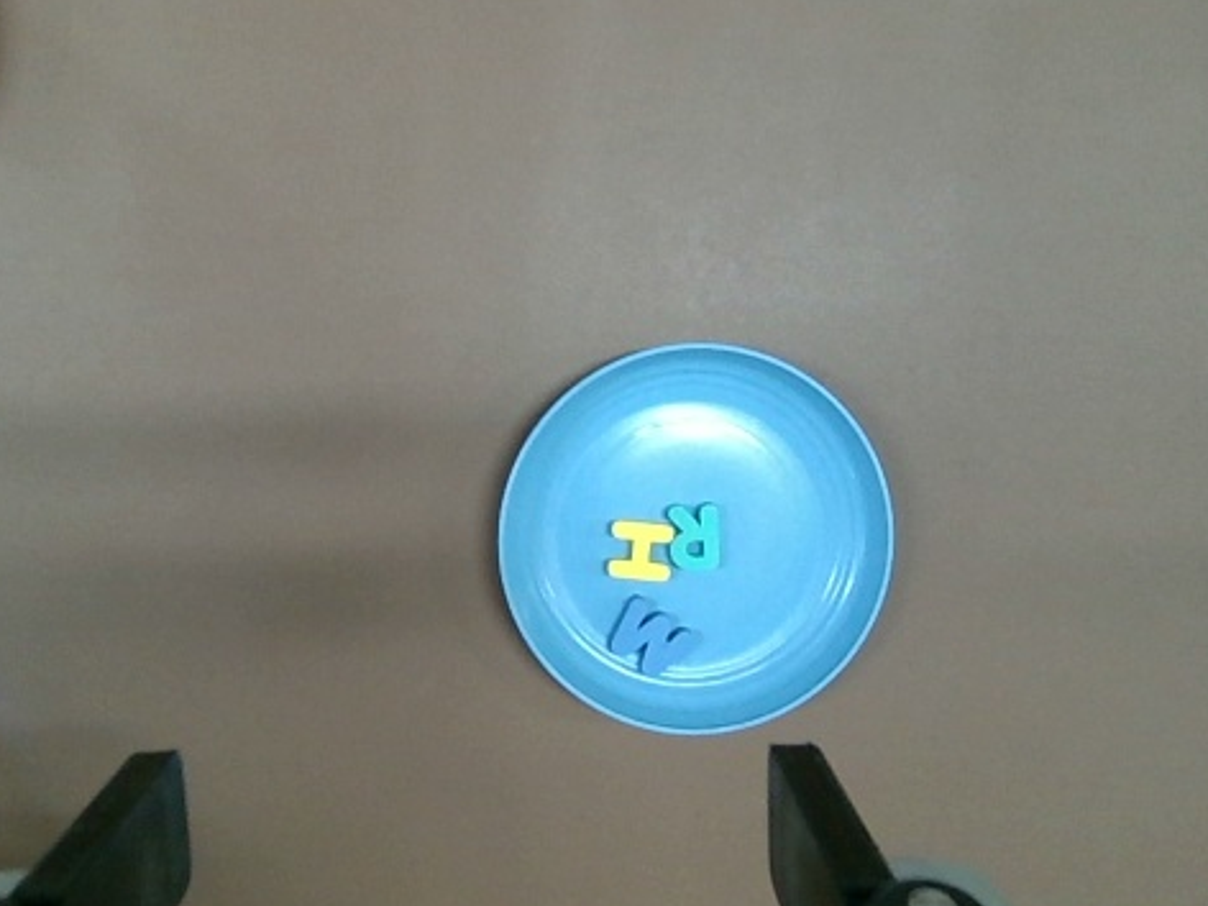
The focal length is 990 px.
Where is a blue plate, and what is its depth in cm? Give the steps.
Position in the image: (697, 510)
Endpoints: (500, 538), (891, 538)
Size in the image = 891 − 500 = 391 px
True size ≈ 19.7 cm
Distance = focal length × true size / size in the image = 990 × 19.7 / 391 = 49.9 cm
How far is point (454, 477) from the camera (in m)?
0.516
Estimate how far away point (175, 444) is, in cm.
51.4
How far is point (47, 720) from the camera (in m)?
0.522
